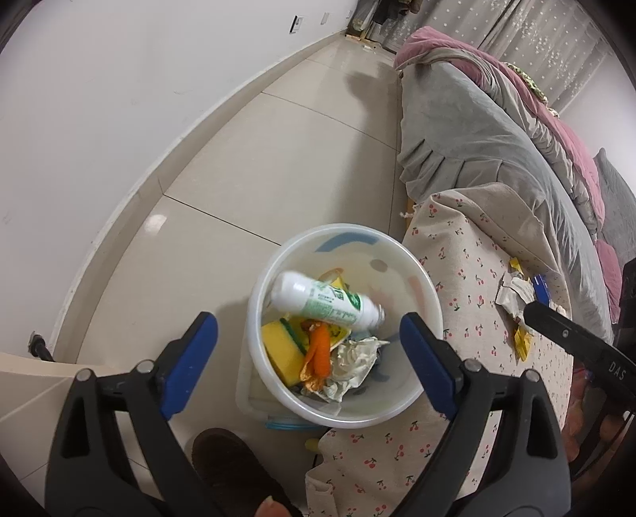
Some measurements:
Horizontal direction for moving the white bin at x=425, y=280 to the yellow sponge? (left/right)
A) left
B) right
Answer: A) left
Consider the white bottle. Is the white bin at x=425, y=280 to its right or its left in the image?
A) right
B) left
Answer: A) right
in this photo, which way does the white bin at x=425, y=280 have to slide to end up at the orange scrap: right or left?
A) right
B) left
Answer: B) left
Is the white bottle too wide to fit in a gripper that opens to 0.068 m?
A) Yes
B) No
Answer: B) No
